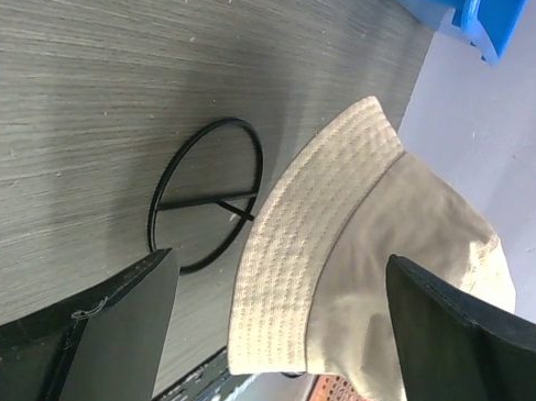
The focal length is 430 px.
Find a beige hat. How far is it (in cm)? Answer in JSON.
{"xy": [356, 202], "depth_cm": 26.3}
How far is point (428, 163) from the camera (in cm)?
86.0
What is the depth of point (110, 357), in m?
0.092
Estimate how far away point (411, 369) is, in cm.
11.7
